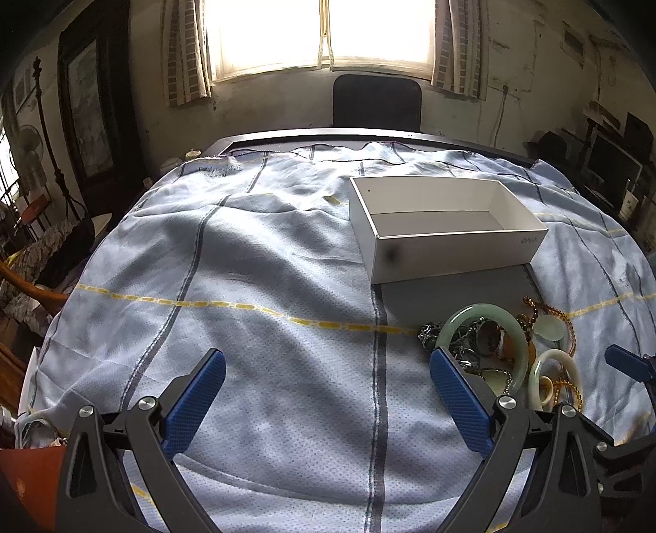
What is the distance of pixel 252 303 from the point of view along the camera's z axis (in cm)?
17.8

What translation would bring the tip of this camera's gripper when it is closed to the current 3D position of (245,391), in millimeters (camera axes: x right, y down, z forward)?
(-52, 35, 9)

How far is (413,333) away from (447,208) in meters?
0.17

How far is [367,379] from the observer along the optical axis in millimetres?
145

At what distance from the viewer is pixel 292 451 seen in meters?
0.11

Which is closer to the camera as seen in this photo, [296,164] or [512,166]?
[296,164]

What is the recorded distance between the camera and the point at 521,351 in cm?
12.7

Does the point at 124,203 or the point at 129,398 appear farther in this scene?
the point at 124,203

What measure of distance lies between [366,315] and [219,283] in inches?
4.74

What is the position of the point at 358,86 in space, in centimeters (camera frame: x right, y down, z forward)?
(13.7, -89.8, 92.0)

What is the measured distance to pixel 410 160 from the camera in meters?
0.40

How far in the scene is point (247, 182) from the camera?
340 millimetres

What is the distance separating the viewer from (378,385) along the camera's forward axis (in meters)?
0.14

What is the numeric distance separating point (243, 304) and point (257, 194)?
0.15m

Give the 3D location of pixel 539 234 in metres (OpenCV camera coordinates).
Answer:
(0.200, -0.043, 0.176)

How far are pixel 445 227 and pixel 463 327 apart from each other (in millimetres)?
127

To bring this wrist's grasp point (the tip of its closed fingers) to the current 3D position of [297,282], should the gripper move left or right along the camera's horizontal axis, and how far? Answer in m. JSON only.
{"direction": "left", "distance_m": 0.024}

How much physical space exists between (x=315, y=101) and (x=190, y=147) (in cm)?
73.7

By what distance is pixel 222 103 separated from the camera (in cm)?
98.8

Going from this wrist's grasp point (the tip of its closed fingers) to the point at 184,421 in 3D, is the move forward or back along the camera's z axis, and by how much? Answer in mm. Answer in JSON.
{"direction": "back", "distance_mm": 65}

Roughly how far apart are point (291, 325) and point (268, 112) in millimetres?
1278

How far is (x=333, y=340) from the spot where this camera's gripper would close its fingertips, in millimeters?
33

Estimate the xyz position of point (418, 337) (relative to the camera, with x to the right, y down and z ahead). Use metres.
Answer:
(0.061, 0.040, 0.162)

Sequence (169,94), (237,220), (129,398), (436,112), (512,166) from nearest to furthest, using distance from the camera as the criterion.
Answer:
(129,398) → (237,220) → (512,166) → (169,94) → (436,112)

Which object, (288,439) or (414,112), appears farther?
(414,112)

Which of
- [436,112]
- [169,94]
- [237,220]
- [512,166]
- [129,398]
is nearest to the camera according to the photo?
[129,398]

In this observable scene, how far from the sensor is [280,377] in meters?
0.14
